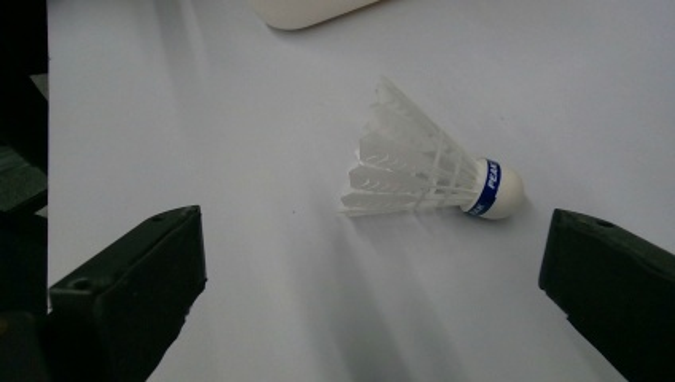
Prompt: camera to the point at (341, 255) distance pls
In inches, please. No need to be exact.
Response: That's 6 inches.

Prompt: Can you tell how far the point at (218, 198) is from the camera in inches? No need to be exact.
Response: It's roughly 7 inches from the lens.

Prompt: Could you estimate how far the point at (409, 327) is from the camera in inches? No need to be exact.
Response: About 6 inches from the camera.

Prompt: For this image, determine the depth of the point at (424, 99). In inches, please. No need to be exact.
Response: Maybe 8 inches.

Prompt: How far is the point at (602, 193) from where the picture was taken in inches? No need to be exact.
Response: 6 inches.

